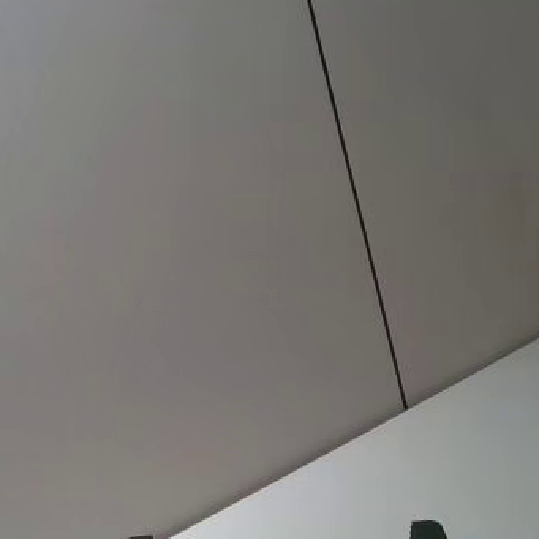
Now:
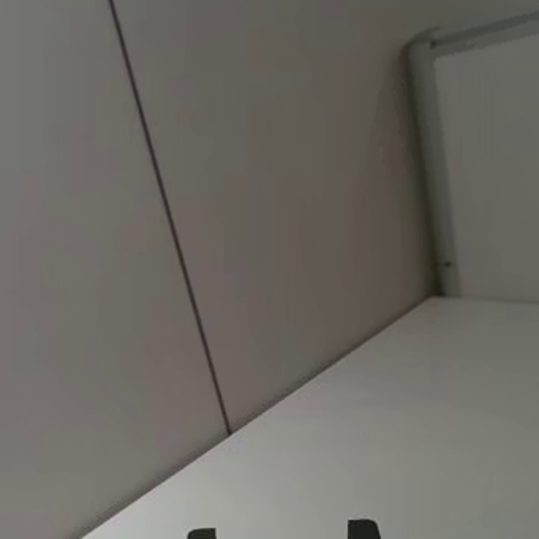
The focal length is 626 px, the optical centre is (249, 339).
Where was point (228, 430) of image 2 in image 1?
[404, 405]
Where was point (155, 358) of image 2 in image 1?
[331, 325]
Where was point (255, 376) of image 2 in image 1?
[437, 352]
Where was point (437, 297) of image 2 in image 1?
out of view
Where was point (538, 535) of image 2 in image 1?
out of view
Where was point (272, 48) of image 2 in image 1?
out of view
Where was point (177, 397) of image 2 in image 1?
[352, 367]
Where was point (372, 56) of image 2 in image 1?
out of view
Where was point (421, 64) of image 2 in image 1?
out of view
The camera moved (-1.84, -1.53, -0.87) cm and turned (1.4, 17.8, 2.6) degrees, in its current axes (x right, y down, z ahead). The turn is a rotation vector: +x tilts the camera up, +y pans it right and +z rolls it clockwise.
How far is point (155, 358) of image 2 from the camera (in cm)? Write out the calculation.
Same point in image 1: (331, 325)
Lens distortion: small
With the camera's turn undone = (331, 325) rotated by (-1.4, -17.8, -2.6) degrees = (134, 341)
Shift in x = 134 - 155 = -21 px
Pixels from centre = 134 - 249 = -115 px
Depth = (focal length · move right - pixels from centre · move ahead) / shift = (626 · (-1.84) - (-115) · (-0.87)) / (-21) = (-1151.84 - 100.05) / (-21) = -1251.89 / (-21) = 59.6 cm
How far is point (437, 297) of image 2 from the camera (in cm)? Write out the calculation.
Same point in image 1: out of view, so can't triangulate
Depth by eye ≈ 92.7 cm
